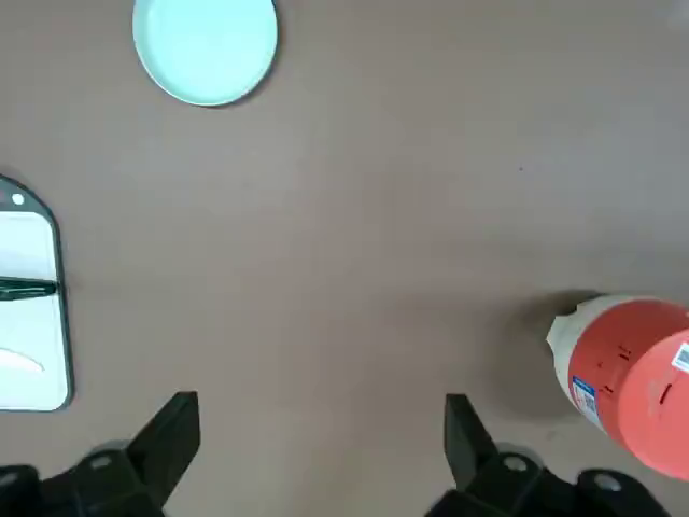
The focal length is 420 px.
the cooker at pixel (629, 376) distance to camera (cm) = 42.1
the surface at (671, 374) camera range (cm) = 41.5
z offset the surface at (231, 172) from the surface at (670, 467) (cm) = 15.8
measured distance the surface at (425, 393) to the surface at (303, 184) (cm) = 35.4
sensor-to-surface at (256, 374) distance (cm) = 62.8
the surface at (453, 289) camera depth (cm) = 59.5
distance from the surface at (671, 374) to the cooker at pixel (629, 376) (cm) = 3.9
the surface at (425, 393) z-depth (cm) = 62.2
